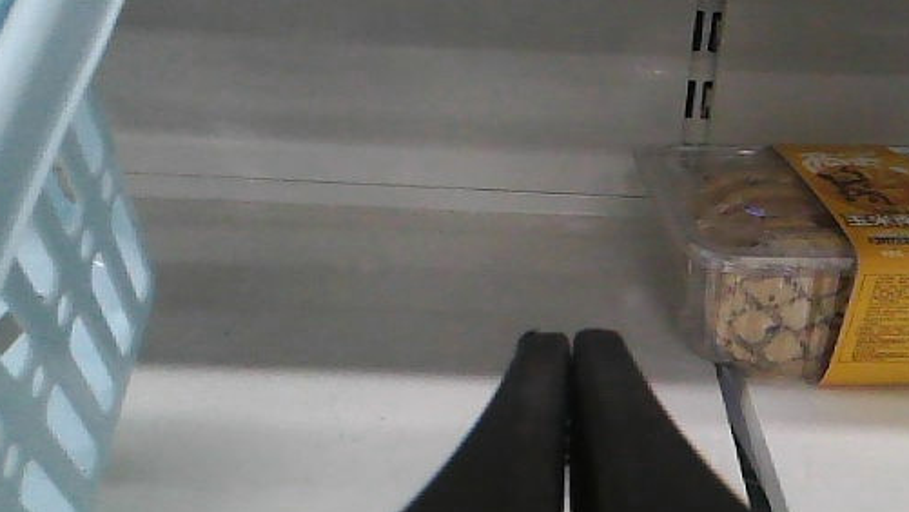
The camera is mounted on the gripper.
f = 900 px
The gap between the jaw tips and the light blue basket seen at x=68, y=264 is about 6 inches.
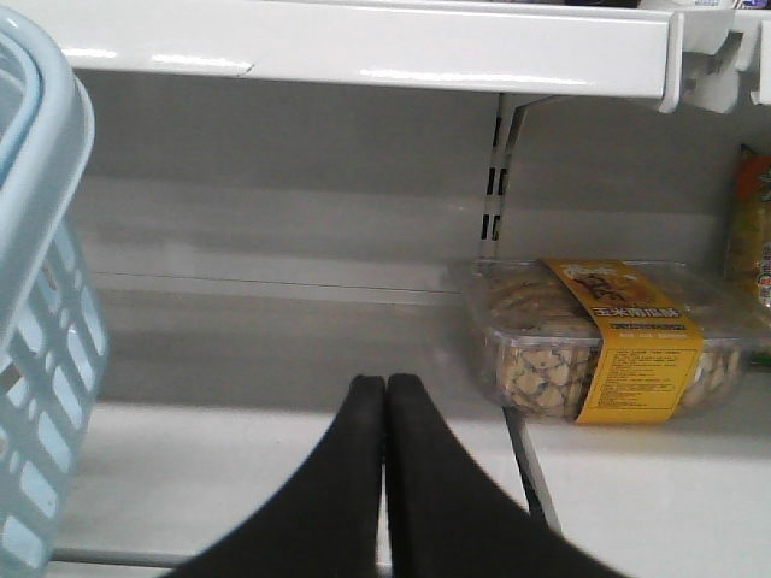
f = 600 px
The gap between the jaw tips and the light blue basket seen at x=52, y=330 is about 6 inches.
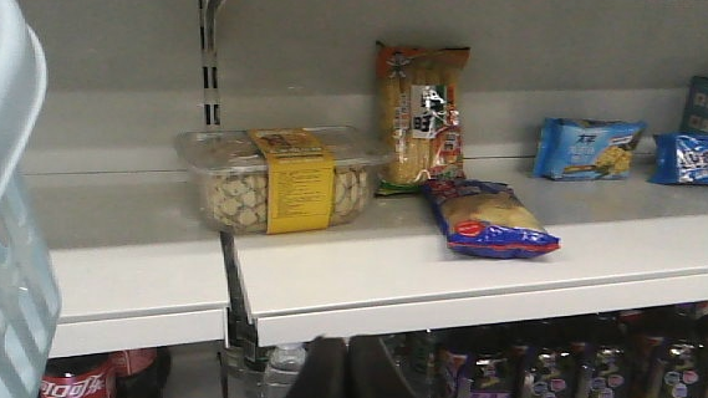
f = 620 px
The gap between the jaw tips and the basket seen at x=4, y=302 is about 6 inches.
